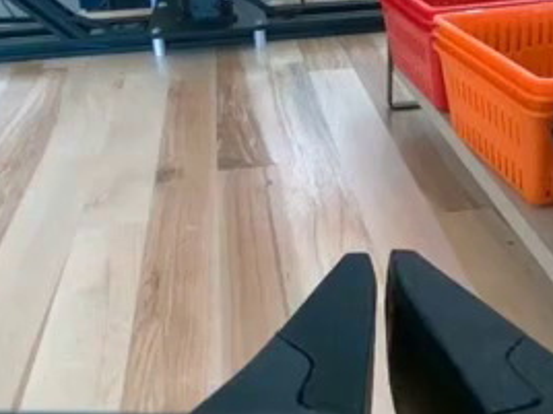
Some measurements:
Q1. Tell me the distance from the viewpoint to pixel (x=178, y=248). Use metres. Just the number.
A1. 0.419

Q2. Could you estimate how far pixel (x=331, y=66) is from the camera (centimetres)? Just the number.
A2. 69.1

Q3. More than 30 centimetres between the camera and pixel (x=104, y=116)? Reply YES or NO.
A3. YES.

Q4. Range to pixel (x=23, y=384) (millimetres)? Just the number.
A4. 323

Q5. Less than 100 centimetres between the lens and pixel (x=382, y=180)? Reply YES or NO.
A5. YES.

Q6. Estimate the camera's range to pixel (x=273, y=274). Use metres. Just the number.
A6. 0.387

